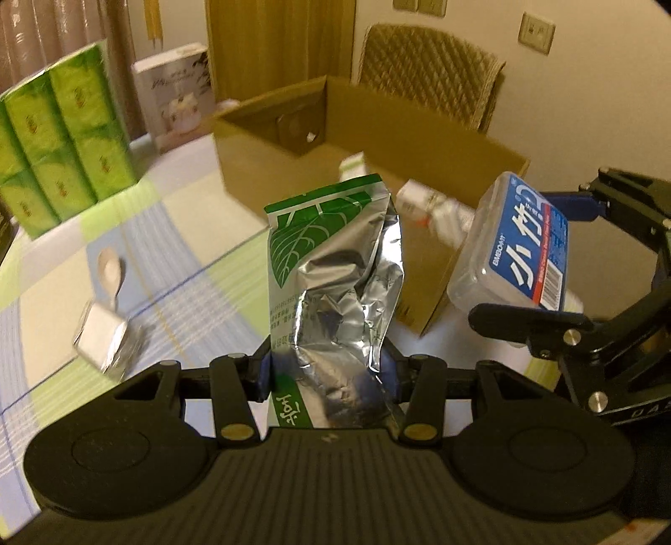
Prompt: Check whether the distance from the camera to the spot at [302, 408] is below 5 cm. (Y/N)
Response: N

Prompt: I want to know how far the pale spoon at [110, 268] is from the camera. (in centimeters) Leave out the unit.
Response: 32.8

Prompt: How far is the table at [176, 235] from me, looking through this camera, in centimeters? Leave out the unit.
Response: 38.3

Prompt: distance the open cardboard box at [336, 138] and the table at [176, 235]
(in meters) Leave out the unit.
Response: 0.308

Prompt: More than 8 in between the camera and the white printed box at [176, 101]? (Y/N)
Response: Y

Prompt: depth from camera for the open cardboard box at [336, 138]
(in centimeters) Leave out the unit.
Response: 51.2

